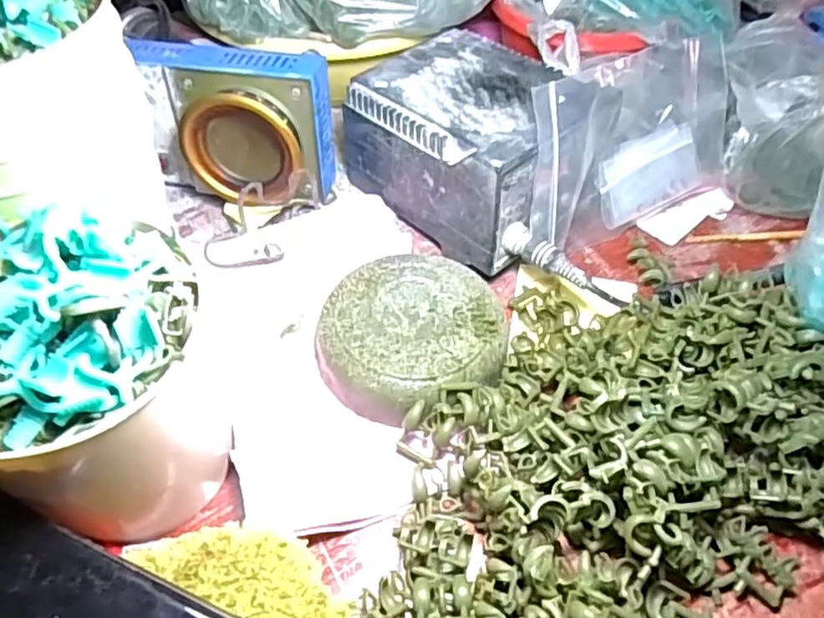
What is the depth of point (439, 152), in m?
0.399
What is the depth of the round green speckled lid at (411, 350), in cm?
37.5
